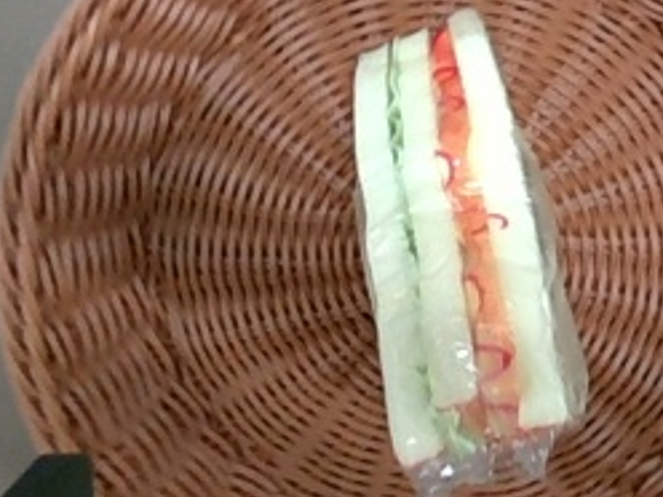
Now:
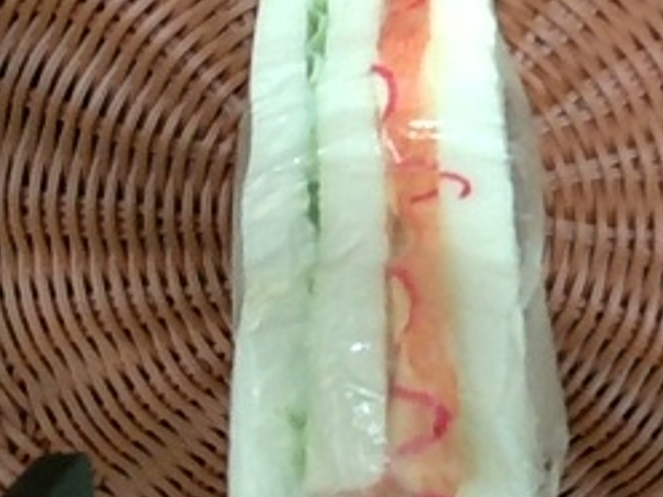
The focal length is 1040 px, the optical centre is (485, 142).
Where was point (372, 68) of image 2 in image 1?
[436, 152]
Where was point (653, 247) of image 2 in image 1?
[637, 249]
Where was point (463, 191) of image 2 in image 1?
[503, 224]
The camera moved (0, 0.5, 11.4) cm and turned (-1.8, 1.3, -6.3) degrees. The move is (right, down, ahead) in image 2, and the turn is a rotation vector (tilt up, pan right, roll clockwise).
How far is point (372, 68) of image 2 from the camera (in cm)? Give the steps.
In image 1: (436, 152)
Lens distortion: small
Corrected for the turn = (436, 152) rotated by (1.8, -1.3, 6.3) degrees = (413, 113)
Parallax in y = 113 − 68 = 45 px
Pixels from centre = 113 − 142 = -29 px
Depth = (focal length × move down − pixels from centre × move ahead) ÷ parallax = (1040 × 0.5 − (-29) × 11.4) ÷ 45 = (520 − (-330.6)) ÷ 45 = 850.6 ÷ 45 = 18.9 cm
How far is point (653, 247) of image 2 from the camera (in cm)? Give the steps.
In image 1: (637, 249)
Lens distortion: small
Corrected for the turn = (637, 249) rotated by (1.8, -1.3, 6.3) degrees = (602, 231)
Parallax in x = 602 − 653 = -51 px
Pixels from centre = 602 − 485 = 117 px
Depth = (focal length × move right − pixels from centre × move ahead) ÷ parallax = (1040 × 0 − 117 × 11.4) ÷ (-51) = (0 − 1333.8) ÷ (-51) = -1333.8 ÷ (-51) = 26.2 cm
